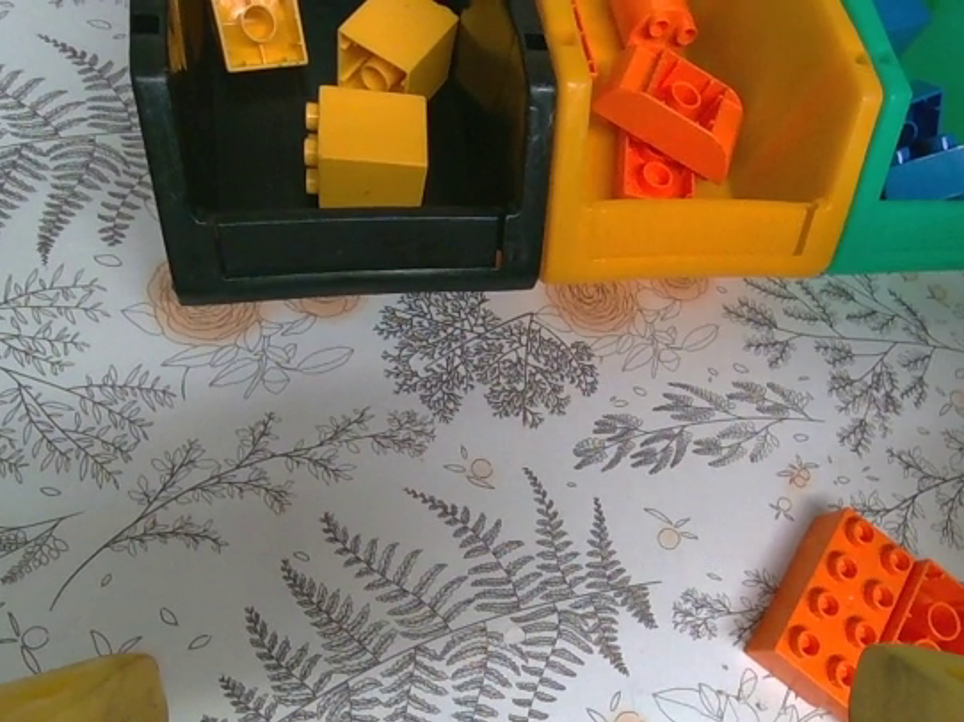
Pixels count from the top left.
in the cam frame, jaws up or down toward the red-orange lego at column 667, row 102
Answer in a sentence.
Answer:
Go up to aim at the red-orange lego at column 667, row 102.
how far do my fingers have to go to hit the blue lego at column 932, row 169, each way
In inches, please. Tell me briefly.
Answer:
7 in right, 2 in up and 9 in forward, gripper frame.
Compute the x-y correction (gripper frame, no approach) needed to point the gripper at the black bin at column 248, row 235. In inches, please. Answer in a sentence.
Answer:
Move 3 in left and 1 in up to align with the black bin at column 248, row 235.
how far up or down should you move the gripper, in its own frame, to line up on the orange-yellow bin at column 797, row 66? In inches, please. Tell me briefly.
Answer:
3 in up in the tool frame.
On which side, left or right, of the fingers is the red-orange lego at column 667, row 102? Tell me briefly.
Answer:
right
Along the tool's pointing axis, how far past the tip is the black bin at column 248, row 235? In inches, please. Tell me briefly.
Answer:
Roughly 6 in.
